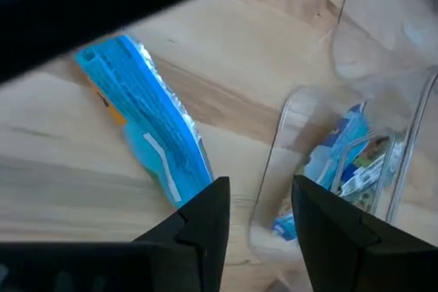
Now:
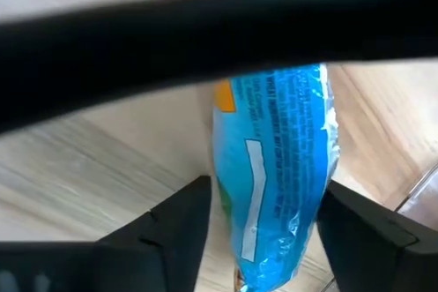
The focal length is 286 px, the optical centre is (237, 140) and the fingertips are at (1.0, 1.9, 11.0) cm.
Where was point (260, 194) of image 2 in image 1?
[166, 160]
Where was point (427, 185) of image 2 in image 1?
[288, 117]
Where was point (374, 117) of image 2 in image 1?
[226, 92]
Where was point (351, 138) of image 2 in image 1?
[218, 110]
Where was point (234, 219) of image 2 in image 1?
[162, 183]
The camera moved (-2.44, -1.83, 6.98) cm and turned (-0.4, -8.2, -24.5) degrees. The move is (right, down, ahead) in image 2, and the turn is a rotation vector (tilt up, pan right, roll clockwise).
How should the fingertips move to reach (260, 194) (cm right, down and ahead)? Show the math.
In image 1: (166, 160)
Lens distortion: small
With the camera's turn undone = (166, 160) rotated by (0.4, 8.2, 24.5) degrees = (206, 136)
Disparity in y = 136 - 194 = -58 px
Pixels from centre = 136 - 140 = -4 px
Depth = (focal length · move down - pixels from centre · move ahead) / disparity = (286 · (-1.83) - (-4) · 6.98) / (-58) = (-523.38 - (-27.92)) / (-58) = -495.46 / (-58) = 8.5 cm
Right of the camera = (x - centre x) · depth / focal length = (260 - 237) · 8.5 / 286 = 0.7 cm
Down from the camera = (y - centre y) · depth / focal length = (194 - 140) · 8.5 / 286 = 1.6 cm
From the fingertips = (right, down, depth) - fingertips = (0.7, 1.6, 8.5) - (1.0, 1.9, 11.0) = (-0.3, -0.3, -2.5) cm
Between the fingers? maybe
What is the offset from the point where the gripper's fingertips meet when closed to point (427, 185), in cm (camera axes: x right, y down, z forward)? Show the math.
In image 1: (288, 117)
Lens distortion: small
With the camera's turn undone = (288, 117) rotated by (0.4, 8.2, 24.5) degrees = (336, 147)
Disparity in x = 336 - 427 = -91 px
Pixels from centre = 336 - 237 = 99 px
Depth = (focal length · move right - pixels from centre · move ahead) / disparity = (286 · (-2.44) - 99 · 6.98) / (-91) = (-697.84 - 691.02) / (-91) = -1388.86 / (-91) = 15.3 cm
Right of the camera ≈ 10.3 cm
Down from the camera ≈ 2.5 cm
From the fingertips = (right, down, depth) - fingertips = (10.3, 2.5, 15.3) - (1.0, 1.9, 11.0) = (9.3, 0.6, 4.3) cm
Between the fingers? no
